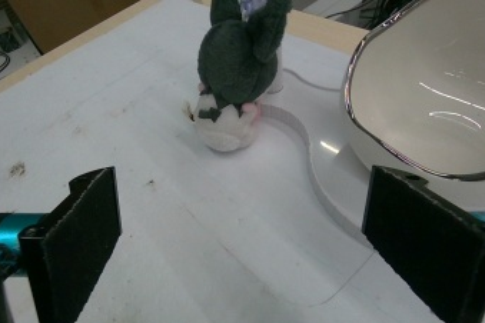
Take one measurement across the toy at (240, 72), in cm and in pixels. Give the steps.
True span ≈ 5.5 cm
Edges: (199, 63), (272, 79)
Apparent span = √((272 - 199)² + (79 - 63)²) = 75 px
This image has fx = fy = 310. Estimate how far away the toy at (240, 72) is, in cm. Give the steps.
Depth = focal length × true span / apparent span = 310 × 5.5 / 75 = 22.7 cm
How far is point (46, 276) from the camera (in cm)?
6.5
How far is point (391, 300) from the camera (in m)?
0.182
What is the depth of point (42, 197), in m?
0.290
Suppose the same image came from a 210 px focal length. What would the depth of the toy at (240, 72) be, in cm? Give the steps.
Depth = focal length × true span / apparent span = 210 × 5.5 / 75 = 15.4 cm
